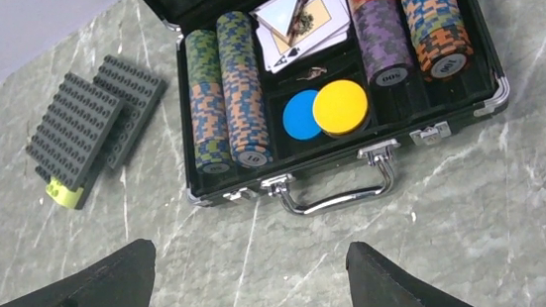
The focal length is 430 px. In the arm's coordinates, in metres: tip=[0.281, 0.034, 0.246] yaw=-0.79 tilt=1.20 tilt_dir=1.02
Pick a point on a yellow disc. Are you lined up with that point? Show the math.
Yellow disc: at (340, 105)
Where the gripper would land if lowered vertically: (416, 280)
Offset right in the image ≈ -0.047 m
Offset up in the image ≈ 0.155 m
Image right, in the arm's axes = (cos(yaw), sin(yaw)) = (cos(-0.79), sin(-0.79)) = (0.704, -0.710)
Image up, in the arm's axes = (-sin(yaw), cos(yaw)) = (0.710, 0.704)
Move = offset right × image right + offset up × image up = -0.047 × (0.704, -0.710) + 0.155 × (0.710, 0.704) = (0.077, 0.142) m
Goal = tip + move = (0.281, 0.034) + (0.077, 0.142) = (0.358, 0.176) m
Distance to move = √(0.077² + 0.142²) = 0.162 m
Lined up (within 0.02 m)? 0.162 ≥ 0.02, so no
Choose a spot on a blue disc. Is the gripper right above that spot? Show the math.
Blue disc: at (302, 128)
Where the gripper would land if lowered vertically: (416, 280)
Offset right in the image ≈ -0.090 m
Offset up in the image ≈ 0.145 m
Image right, in the arm's axes = (cos(yaw), sin(yaw)) = (cos(-0.79), sin(-0.79)) = (0.704, -0.710)
Image up, in the arm's axes = (-sin(yaw), cos(yaw)) = (0.710, 0.704)
Move = offset right × image right + offset up × image up = -0.090 × (0.704, -0.710) + 0.145 × (0.710, 0.704) = (0.040, 0.166) m
Goal = tip + move = (0.281, 0.034) + (0.040, 0.166) = (0.321, 0.200) m
Distance to move = √(0.040² + 0.166²) = 0.171 m
Lined up (within 0.02 m)? 0.171 ≥ 0.02, so no
